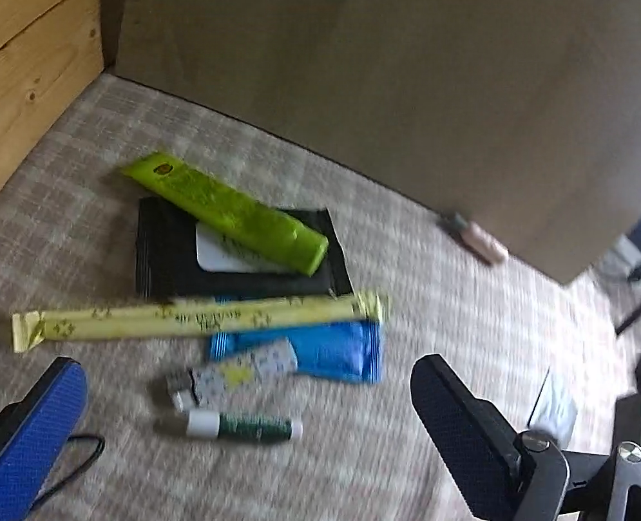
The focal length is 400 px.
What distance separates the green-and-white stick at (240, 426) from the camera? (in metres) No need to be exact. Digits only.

0.21

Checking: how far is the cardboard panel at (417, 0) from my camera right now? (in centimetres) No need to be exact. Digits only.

23

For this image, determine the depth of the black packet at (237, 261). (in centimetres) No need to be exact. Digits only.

26

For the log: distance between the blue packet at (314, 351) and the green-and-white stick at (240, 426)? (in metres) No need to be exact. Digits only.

0.07

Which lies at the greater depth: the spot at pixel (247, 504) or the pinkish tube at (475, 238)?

pinkish tube at (475, 238)

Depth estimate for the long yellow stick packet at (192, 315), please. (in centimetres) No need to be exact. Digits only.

23

